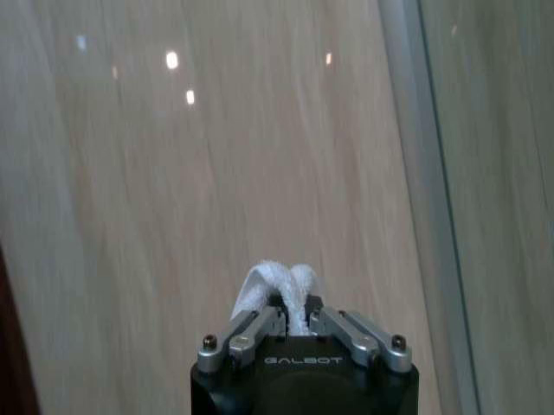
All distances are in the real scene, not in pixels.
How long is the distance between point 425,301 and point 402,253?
50 mm

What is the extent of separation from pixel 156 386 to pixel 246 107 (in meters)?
0.25

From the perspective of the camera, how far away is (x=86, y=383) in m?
0.29

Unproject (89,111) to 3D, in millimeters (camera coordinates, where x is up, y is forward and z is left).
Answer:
(78, 287, 195)

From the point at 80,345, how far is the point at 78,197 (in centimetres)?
11.5

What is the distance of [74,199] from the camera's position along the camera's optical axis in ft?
0.94

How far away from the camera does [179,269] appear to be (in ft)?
0.99

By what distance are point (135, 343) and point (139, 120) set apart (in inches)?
6.98

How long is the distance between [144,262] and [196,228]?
6.0cm

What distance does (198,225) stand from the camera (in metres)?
0.30

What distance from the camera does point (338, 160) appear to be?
0.32 meters

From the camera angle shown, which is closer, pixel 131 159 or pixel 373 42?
pixel 131 159

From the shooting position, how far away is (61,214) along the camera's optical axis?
0.28 meters

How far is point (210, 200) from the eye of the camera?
1.001 ft

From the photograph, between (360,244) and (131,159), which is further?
(360,244)

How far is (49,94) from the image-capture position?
281mm

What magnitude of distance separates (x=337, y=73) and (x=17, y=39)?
0.33 metres

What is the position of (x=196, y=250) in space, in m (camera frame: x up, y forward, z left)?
(-0.031, 0.304, 0.090)

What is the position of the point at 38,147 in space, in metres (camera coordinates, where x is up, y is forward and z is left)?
(0.048, 0.280, 0.241)

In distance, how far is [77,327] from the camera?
289 mm

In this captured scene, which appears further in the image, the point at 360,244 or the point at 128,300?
the point at 360,244
